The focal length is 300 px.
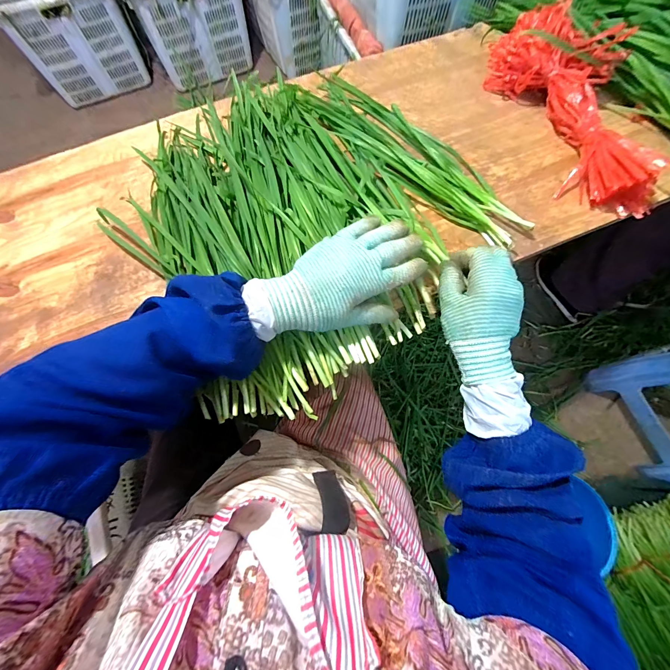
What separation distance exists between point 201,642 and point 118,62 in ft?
6.40

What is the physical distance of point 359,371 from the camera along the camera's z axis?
541 millimetres

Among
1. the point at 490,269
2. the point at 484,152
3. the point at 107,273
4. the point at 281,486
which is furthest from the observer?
the point at 484,152

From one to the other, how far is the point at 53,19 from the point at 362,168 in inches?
63.91

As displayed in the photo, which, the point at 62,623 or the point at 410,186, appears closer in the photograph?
the point at 62,623

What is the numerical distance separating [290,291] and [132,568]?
0.836 feet

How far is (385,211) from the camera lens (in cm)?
34.4

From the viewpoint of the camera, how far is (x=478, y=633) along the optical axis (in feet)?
0.69

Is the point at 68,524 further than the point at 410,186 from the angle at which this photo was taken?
No

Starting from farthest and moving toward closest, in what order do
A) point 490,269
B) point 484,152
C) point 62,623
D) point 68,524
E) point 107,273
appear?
point 484,152
point 107,273
point 490,269
point 68,524
point 62,623

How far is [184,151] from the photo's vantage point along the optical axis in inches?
17.20

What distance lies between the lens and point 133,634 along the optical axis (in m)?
0.18

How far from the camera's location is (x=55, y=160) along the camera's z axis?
45.9cm

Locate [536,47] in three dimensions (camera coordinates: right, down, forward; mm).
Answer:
(286, -407, 420)

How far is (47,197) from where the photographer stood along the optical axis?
0.44m

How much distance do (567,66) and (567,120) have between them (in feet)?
0.27

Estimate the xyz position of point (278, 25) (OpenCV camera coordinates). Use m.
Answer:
(-0.229, -1.244, 1.192)

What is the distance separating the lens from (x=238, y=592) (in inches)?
8.31

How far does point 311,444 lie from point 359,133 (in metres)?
0.48

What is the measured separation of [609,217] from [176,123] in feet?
2.12

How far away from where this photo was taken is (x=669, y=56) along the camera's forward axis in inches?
16.04

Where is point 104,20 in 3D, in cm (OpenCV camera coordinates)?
(-90.2, -123.0, 115.9)

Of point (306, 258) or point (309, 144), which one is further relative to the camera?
point (309, 144)
